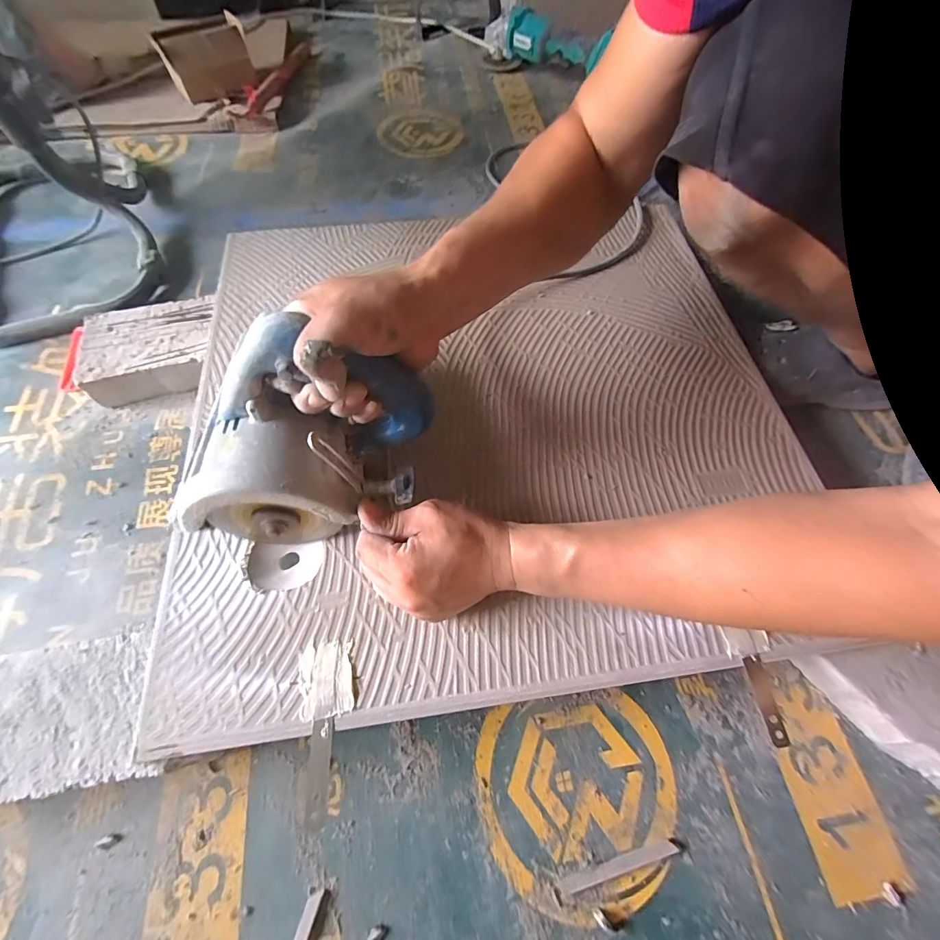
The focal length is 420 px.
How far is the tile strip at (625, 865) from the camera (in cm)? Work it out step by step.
Endpoints: (556, 892), (678, 843)
Physical span ≈ 9.9 cm
Span in the image = sqrt((678 - 556)^2 + (892 - 843)^2) = 131 px
Distance from the camera = focal length * physical span / span in the image = 420 * 9.9 / 131 = 31.7 cm
